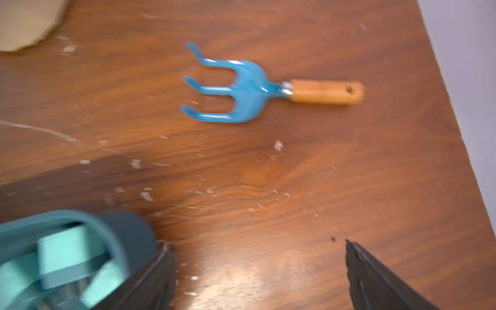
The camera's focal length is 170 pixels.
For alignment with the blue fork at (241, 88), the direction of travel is left.
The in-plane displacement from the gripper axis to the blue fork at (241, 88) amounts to 1.6 cm to the left and 6.2 cm up.
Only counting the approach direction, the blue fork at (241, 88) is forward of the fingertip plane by 16.0 cm.
